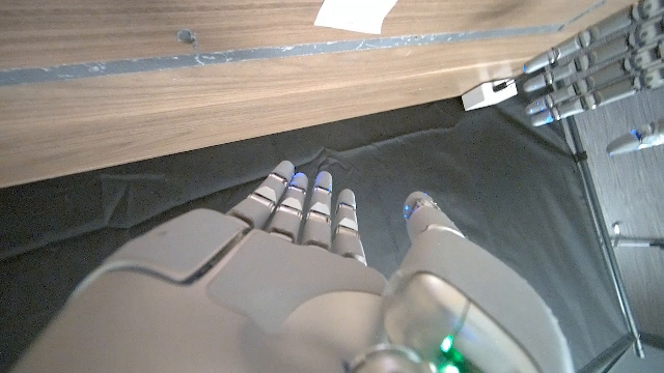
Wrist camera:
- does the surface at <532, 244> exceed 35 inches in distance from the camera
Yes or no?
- No.
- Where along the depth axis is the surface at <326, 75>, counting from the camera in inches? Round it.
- ~12 inches.
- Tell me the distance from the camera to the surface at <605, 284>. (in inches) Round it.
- ~26 inches.
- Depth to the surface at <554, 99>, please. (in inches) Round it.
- ~12 inches.
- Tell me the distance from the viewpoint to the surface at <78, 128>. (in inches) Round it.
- ~10 inches.
